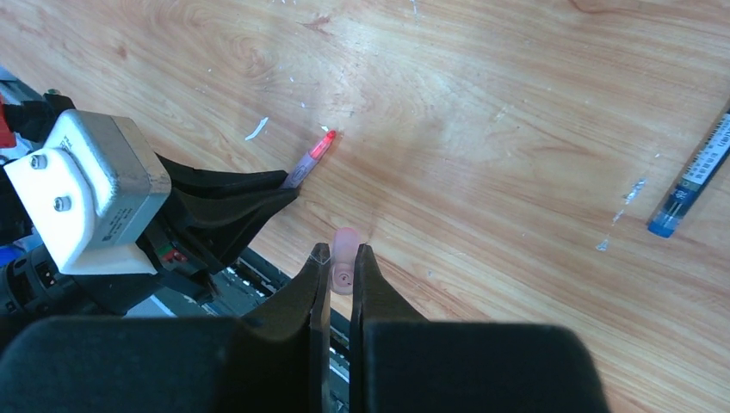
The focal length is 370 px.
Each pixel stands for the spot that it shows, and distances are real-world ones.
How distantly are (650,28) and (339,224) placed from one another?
0.211m

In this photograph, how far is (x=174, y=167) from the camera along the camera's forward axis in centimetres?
21.2

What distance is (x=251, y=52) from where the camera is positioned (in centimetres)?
29.2

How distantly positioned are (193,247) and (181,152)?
20.9cm

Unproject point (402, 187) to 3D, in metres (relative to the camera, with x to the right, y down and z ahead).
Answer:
(0.027, -0.012, 0.248)

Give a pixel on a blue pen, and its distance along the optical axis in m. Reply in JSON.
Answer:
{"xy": [691, 183], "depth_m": 0.163}

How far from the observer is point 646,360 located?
195 millimetres

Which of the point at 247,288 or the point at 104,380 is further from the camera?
the point at 247,288

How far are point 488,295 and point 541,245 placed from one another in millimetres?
47

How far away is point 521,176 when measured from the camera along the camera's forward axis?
207mm

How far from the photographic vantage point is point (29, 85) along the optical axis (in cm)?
52.9

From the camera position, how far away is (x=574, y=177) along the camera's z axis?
19.3 cm

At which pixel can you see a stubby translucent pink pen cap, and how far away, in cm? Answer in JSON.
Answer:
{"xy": [344, 249], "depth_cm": 13.5}

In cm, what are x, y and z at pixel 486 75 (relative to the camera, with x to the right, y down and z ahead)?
(6.9, -7.2, 20.5)

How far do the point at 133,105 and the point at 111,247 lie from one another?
0.313 m

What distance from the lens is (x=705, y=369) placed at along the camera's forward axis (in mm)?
182

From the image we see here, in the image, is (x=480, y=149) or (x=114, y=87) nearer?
(x=480, y=149)

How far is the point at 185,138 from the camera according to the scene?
362 millimetres

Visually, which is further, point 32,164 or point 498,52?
point 498,52
